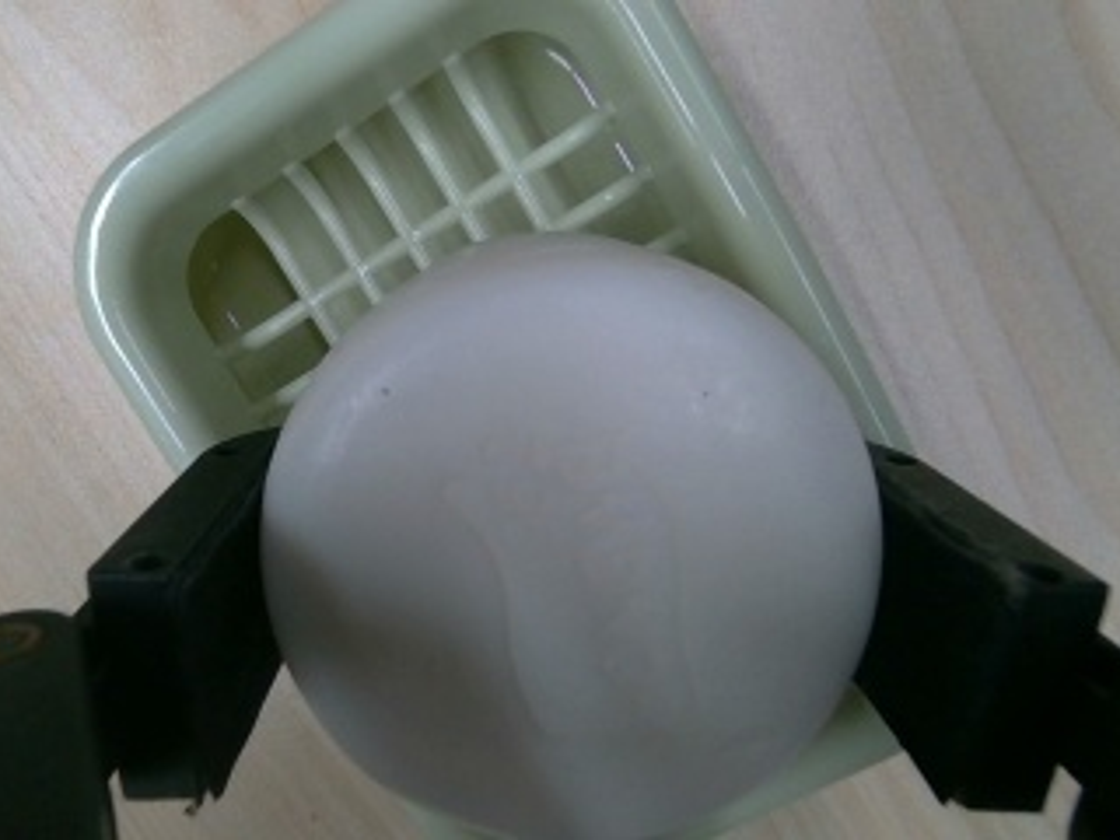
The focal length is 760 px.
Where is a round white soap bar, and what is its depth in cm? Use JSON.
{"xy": [572, 495], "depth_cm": 6.7}
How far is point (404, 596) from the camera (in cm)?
7.1
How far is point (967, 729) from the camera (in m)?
0.069
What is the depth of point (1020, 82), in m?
0.114
